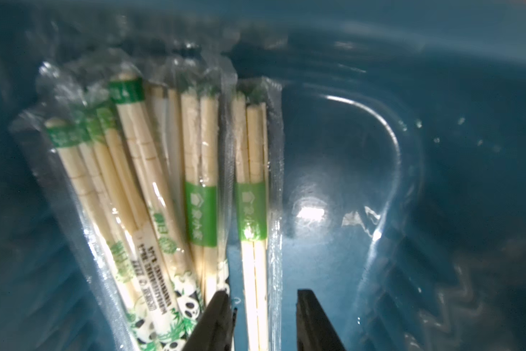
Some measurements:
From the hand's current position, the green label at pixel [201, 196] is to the left.
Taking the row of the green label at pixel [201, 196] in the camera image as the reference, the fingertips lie below it.
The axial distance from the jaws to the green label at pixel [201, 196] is 0.5 in.
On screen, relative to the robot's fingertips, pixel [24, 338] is lower.
